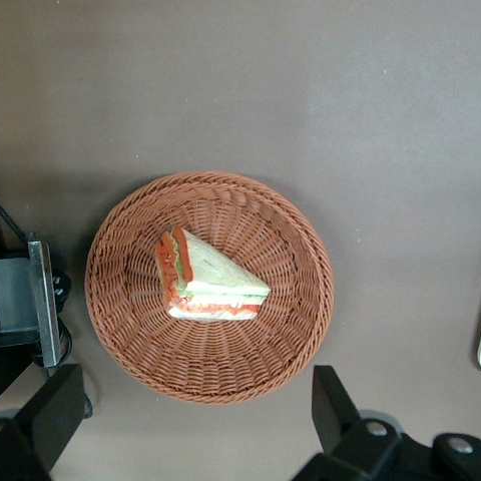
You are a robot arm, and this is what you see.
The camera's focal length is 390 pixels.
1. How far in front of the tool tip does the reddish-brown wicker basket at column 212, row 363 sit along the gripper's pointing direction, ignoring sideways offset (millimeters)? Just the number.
337
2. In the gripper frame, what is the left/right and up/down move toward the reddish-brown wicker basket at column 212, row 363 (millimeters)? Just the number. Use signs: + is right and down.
[-9, 164]
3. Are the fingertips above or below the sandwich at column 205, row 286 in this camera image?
below
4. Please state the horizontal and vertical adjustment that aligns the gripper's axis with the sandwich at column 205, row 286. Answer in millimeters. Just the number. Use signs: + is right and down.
[-11, 24]
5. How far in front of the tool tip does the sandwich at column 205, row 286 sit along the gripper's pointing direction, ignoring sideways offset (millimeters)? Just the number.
218
